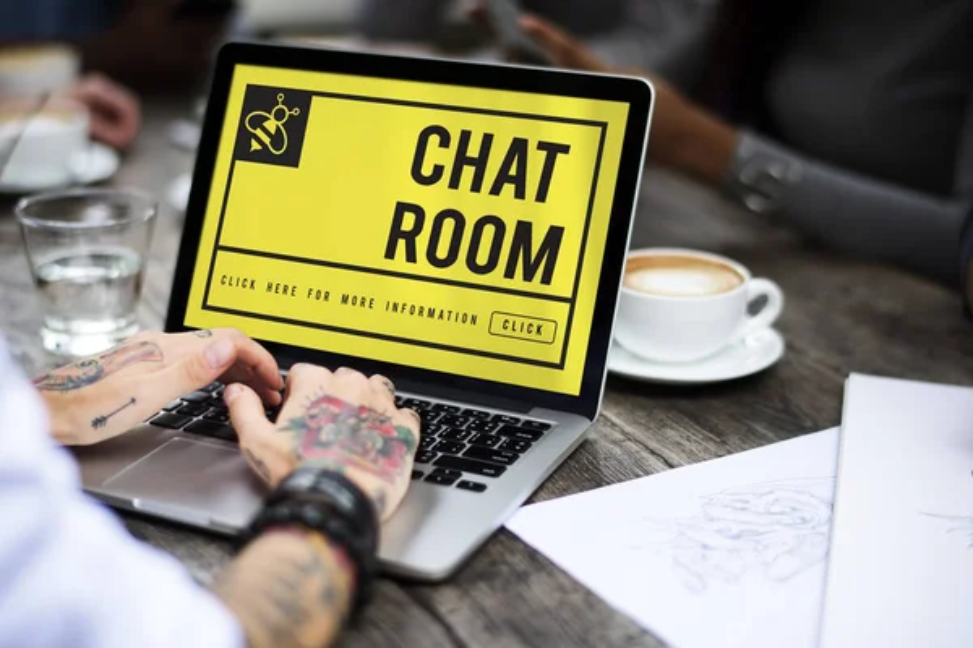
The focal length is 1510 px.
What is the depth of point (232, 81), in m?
1.001
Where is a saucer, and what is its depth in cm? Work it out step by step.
Position in the image: (702, 368)
Edge pixels: (608, 370), (782, 353)
Apparent size = √((782 − 608)² + (370 − 353)²) = 175 px
Physical size ≈ 11.6 cm
Distance from the camera = focal length × physical size / apparent size = 1510 × 11.6 / 175 = 100.1 cm
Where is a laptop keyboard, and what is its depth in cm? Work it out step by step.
Position in the image: (438, 444)
Edge pixels: (159, 412), (529, 447)
Apparent size = √((529 − 159)² + (447 − 412)²) = 372 px
Physical size ≈ 21.8 cm
Distance from the camera = focal length × physical size / apparent size = 1510 × 21.8 / 372 = 88.5 cm
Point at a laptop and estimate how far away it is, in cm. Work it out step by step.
Position in the image: (402, 272)
Edge pixels: (164, 515), (592, 78)
Apparent size = √((592 − 164)² + (515 − 78)²) = 612 px
Physical size ≈ 38.3 cm
Distance from the camera = focal length × physical size / apparent size = 1510 × 38.3 / 612 = 94.5 cm
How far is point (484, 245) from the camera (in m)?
0.942
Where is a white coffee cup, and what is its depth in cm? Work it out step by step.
Position in the image: (690, 305)
Edge pixels: (618, 308), (782, 298)
Apparent size = √((782 − 618)² + (308 − 298)²) = 164 px
Physical size ≈ 10.8 cm
Distance from the camera = focal length × physical size / apparent size = 1510 × 10.8 / 164 = 99.4 cm
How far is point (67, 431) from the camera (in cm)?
84.9
